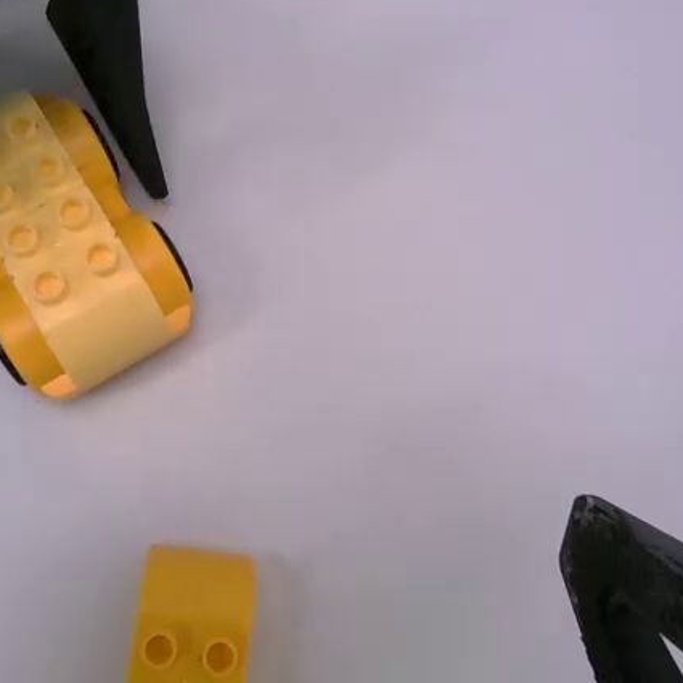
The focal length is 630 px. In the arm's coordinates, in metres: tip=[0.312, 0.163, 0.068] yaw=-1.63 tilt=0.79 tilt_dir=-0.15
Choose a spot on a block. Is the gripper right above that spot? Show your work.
Block: pixel (193, 606)
Spot straight below the gripper: (227, 529)
Gap right in the image ≈ -0.010 m
Gap up in the image ≈ -0.020 m
Image right, in the arm's axes = (cos(yaw), sin(yaw)) = (cos(-1.63), sin(-1.63)) = (-0.059, -0.998)
Image up, in the arm's axes = (-sin(yaw), cos(yaw)) = (0.998, -0.059)
Move = gap right × image right + gap up × image up = -0.010 × (-0.059, -0.998) + (-0.020) × (0.998, -0.059) = (-0.019, 0.011) m
New position = tip + move = (0.312, 0.163) + (-0.019, 0.011) = (0.293, 0.174) m
Distance to move = √((-0.019)² + 0.011²) = 0.022 m
Lined up (within 0.02 m)? 0.022 ≥ 0.02, so no
